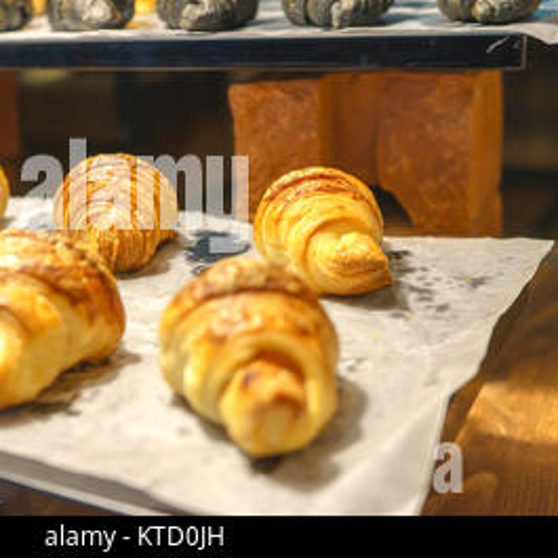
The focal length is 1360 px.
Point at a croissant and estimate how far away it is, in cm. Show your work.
Location: (253, 354)
Edge pixels: (203, 274), (308, 443)
Size in the image = √((308 − 203)² + (443 − 274)²) = 199 px
Physical size ≈ 10.8 cm
Depth = focal length × physical size / size in the image = 1360 × 10.8 / 199 = 73.8 cm
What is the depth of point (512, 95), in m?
1.515
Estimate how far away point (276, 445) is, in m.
0.732
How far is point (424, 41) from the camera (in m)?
0.911
